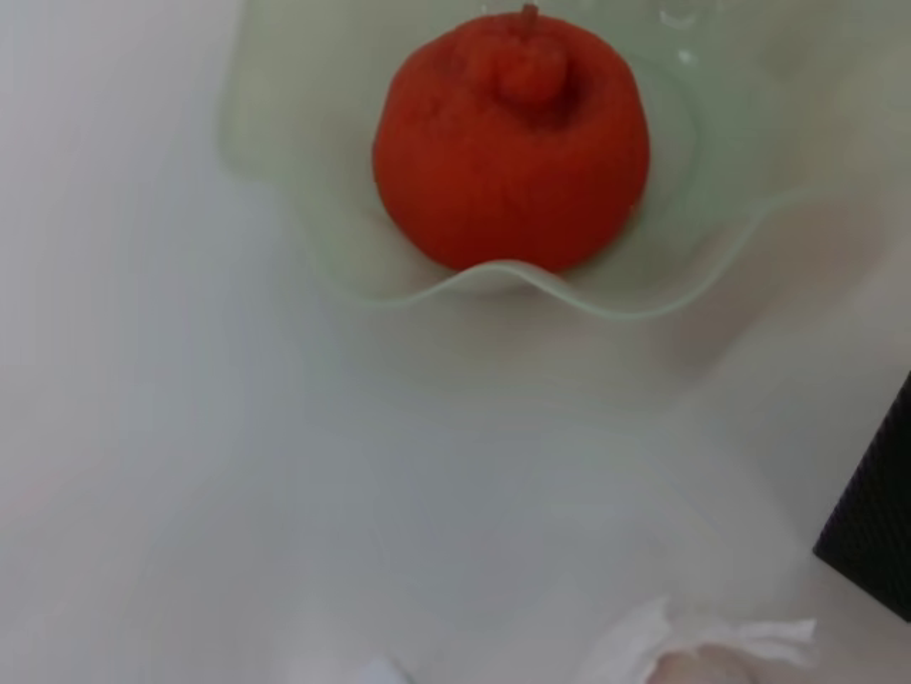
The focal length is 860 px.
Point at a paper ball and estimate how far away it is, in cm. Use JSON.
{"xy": [698, 649], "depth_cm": 21.4}
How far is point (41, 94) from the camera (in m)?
0.366
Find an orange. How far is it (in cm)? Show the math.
Pixel: (511, 138)
Opposite edges: (378, 135), (648, 142)
Apparent size = sqrt((648 - 378)^2 + (142 - 135)^2) = 270 px
Physical size: about 8.1 cm
Depth = focal length * physical size / apparent size = 860 * 8.1 / 270 = 25.8 cm
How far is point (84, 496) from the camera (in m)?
0.262
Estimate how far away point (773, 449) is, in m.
0.239
